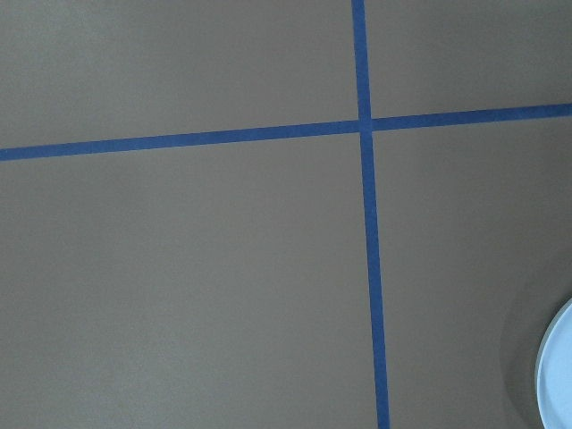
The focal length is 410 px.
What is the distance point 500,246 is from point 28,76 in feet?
1.371

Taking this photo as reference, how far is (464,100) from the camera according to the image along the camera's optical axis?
1.083 feet

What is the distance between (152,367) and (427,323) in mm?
236

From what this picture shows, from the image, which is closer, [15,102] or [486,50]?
[486,50]

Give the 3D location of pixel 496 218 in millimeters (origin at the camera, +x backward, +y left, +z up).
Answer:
(-333, -169, -2)

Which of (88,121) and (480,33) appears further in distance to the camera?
(88,121)

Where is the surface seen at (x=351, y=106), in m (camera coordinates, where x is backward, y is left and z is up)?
(-0.336, -0.053, 0.089)

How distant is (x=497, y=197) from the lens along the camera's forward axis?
13.06 inches

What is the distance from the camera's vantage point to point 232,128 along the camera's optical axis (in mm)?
343

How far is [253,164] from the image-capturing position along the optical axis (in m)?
0.343

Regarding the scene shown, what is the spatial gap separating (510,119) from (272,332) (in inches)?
10.21

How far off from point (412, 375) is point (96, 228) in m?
0.293

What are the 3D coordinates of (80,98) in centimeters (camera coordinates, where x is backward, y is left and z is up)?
(-35.0, 17.3, 9.9)

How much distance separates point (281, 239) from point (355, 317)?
0.089 m

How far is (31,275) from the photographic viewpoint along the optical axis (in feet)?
1.184

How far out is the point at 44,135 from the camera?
354mm

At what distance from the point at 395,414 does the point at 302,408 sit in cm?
7.8

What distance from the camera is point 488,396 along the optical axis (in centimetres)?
34.0

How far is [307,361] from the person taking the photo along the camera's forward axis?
0.349 meters

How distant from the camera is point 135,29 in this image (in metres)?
0.343
